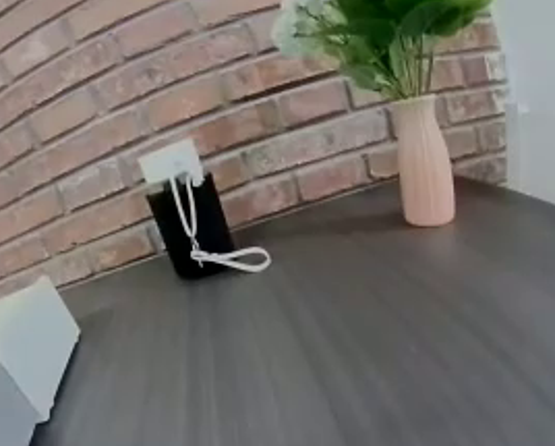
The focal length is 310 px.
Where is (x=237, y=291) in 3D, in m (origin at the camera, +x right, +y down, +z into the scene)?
(-0.038, 0.068, 0.315)

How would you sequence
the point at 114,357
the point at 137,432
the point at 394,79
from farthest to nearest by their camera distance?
the point at 394,79 > the point at 114,357 > the point at 137,432

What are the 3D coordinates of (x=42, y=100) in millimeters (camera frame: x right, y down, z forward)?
(-331, -211, 387)

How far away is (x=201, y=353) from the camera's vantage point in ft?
0.746

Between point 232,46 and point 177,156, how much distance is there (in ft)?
0.733

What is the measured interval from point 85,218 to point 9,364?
1.107 ft

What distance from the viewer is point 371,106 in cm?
52.4

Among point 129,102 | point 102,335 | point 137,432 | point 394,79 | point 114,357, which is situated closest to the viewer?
point 137,432

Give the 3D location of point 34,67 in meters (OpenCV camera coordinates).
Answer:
(-0.334, -0.264, 0.373)

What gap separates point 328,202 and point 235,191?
0.143 metres

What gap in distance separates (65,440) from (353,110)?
55.3 cm

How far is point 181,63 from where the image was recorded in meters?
0.438

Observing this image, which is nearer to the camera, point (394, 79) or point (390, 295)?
point (390, 295)

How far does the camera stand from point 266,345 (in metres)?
0.228

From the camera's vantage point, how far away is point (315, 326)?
24.1 cm

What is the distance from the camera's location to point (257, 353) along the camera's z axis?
0.720 ft

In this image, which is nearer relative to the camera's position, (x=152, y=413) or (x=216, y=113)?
(x=152, y=413)

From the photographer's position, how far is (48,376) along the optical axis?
0.188m

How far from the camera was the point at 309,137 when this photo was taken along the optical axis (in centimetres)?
51.0

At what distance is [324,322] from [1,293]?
56.8cm

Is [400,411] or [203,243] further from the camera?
[203,243]

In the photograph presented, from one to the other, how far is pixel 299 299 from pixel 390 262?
96 millimetres

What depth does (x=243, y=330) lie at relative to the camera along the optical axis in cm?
25.0
